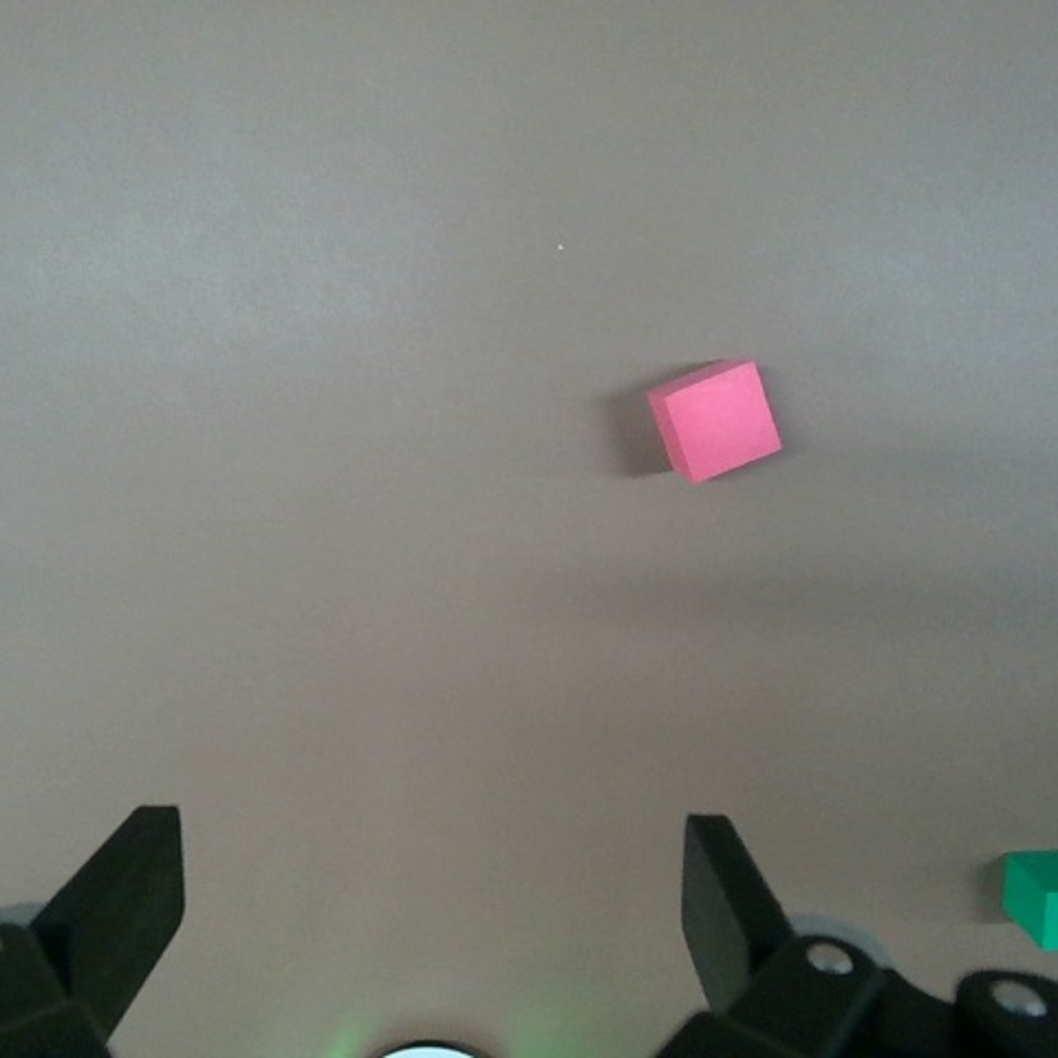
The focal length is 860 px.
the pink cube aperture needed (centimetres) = 6.7
